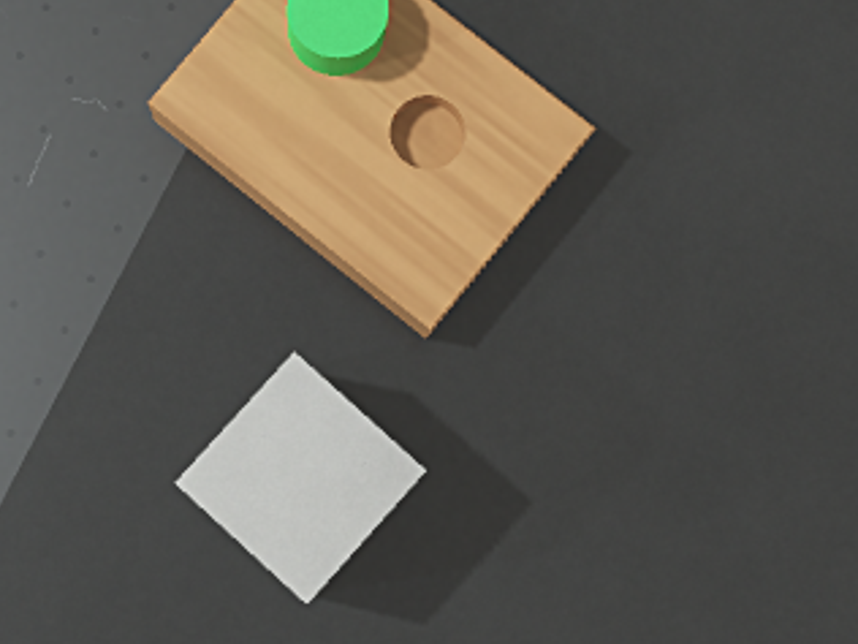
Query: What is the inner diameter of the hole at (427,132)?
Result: 1.7 cm
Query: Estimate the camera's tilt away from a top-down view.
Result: 9 degrees
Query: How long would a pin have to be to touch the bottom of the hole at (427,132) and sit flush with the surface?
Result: 0.7 cm
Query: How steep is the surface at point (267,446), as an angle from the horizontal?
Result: 0 degrees
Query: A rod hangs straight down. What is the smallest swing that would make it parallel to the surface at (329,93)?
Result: 90 degrees
